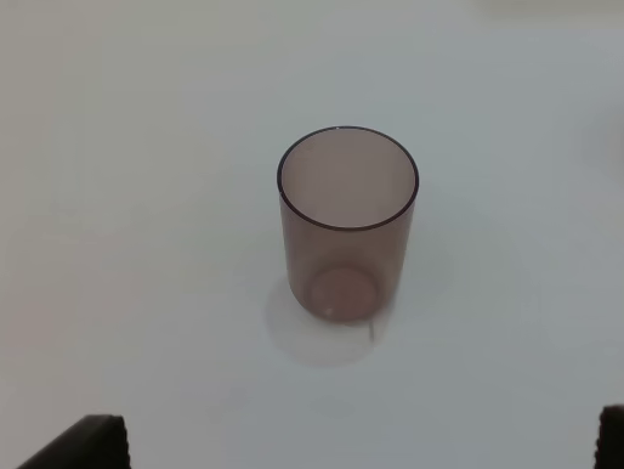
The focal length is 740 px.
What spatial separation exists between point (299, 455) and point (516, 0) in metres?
0.421

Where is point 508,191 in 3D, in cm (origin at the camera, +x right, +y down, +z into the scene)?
(12.3, -2.7, 46.1)

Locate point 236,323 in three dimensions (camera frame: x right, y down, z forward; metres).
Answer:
(-0.041, 0.048, 0.398)

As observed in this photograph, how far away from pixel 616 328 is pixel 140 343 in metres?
0.254

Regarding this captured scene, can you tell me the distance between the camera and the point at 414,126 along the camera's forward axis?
0.500 m

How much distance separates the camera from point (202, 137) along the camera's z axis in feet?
1.620

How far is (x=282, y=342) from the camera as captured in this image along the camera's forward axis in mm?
390

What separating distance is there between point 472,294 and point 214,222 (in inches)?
6.21

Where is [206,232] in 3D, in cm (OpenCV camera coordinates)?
(-6.2, -0.1, 44.0)

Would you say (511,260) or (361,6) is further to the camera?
(361,6)

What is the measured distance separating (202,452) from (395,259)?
0.130m

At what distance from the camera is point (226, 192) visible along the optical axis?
0.461 meters

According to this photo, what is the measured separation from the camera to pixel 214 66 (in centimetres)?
54.3

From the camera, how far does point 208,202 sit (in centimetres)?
45.6

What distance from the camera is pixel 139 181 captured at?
467 mm

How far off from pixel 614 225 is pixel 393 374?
0.173 meters

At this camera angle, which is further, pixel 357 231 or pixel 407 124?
pixel 407 124

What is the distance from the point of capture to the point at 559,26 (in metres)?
0.576

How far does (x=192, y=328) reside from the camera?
0.396m

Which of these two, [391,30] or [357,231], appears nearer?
[357,231]

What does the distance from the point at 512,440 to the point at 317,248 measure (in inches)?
5.22
